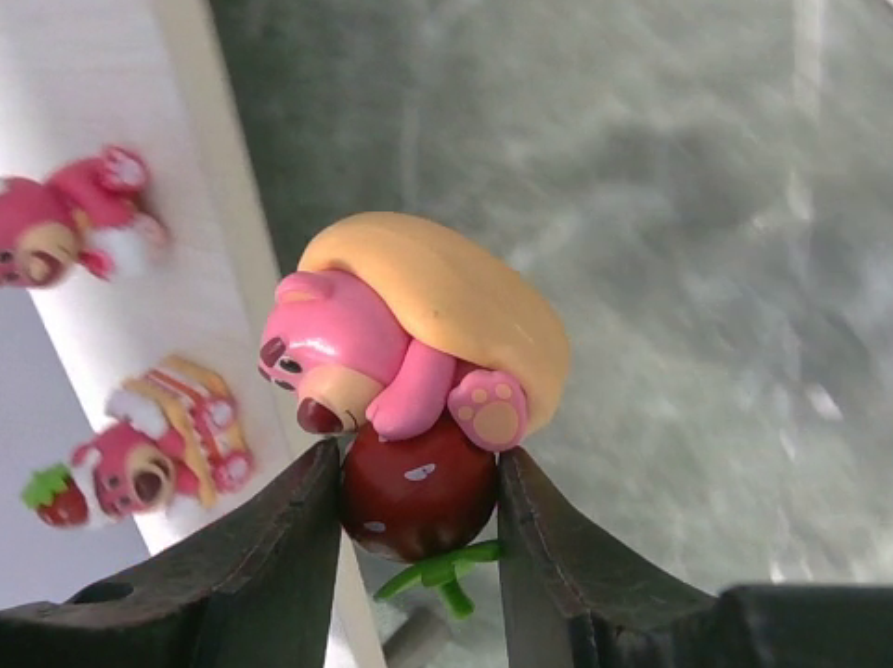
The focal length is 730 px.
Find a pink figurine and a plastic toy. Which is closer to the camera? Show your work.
Pink figurine: pixel (400, 323), depth ≈ 13.6 cm
Plastic toy: pixel (15, 231), depth ≈ 21.4 cm
Depths: 13.6 < 21.4
Closer to the camera: pink figurine
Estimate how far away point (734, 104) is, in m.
0.173
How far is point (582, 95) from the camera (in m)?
0.197
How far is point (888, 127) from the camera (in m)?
0.155
